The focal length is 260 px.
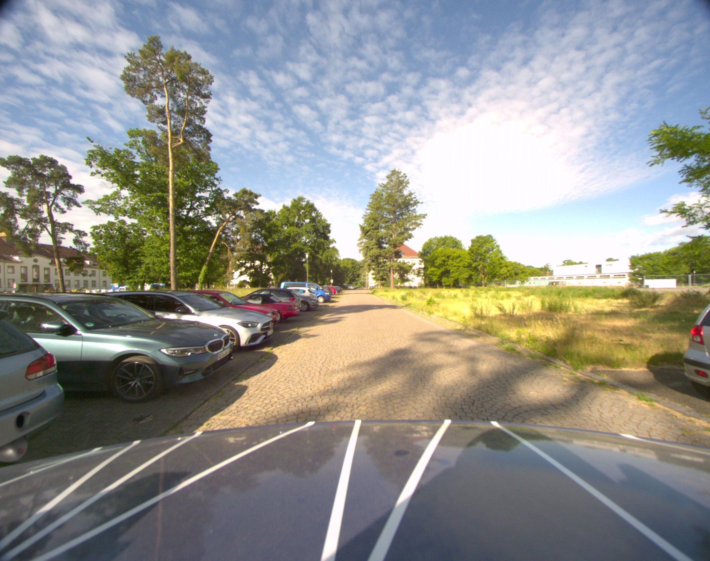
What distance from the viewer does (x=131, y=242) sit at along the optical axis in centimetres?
6095

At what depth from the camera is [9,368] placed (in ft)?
7.21

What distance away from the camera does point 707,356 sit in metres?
2.93

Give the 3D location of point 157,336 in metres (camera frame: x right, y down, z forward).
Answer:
(-3.11, 0.89, 4.22)

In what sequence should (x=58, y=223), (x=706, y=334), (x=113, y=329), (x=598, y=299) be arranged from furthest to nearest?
(x=58, y=223)
(x=598, y=299)
(x=113, y=329)
(x=706, y=334)

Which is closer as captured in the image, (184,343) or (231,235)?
(184,343)

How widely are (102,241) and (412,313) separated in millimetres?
78918

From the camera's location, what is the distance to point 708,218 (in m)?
7.14

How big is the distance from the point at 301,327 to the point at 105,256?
6889 cm

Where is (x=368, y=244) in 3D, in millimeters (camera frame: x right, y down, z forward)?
(3588, -8692, 64772)

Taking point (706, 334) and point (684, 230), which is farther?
point (684, 230)

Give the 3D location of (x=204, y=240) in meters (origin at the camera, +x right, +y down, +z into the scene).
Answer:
(-29.05, -7.80, 52.18)

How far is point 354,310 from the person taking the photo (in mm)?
17353

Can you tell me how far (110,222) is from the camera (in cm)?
5889

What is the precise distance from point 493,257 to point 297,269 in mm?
46428

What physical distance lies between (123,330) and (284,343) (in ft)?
13.2

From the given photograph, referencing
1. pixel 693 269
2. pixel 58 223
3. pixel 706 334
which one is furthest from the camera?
pixel 58 223

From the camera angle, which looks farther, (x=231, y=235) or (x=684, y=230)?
(x=231, y=235)

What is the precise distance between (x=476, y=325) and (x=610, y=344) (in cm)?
359

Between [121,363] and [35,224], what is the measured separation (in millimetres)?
59240

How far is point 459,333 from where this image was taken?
9.06 metres

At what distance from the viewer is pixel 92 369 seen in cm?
347

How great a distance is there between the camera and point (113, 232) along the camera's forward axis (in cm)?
6104
